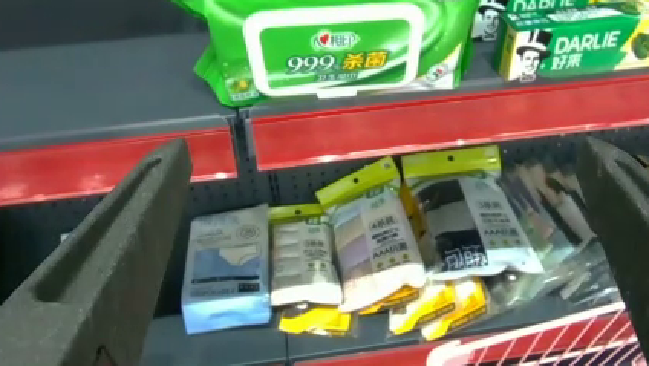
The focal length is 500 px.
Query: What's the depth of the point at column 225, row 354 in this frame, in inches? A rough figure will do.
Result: 27 in
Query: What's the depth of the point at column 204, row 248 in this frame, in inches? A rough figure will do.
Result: 29 in
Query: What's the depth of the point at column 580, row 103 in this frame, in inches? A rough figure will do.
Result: 16 in
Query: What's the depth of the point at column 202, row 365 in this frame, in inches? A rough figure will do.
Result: 27 in
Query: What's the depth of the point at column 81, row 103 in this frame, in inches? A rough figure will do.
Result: 16 in
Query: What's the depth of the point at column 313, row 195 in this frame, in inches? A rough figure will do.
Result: 33 in
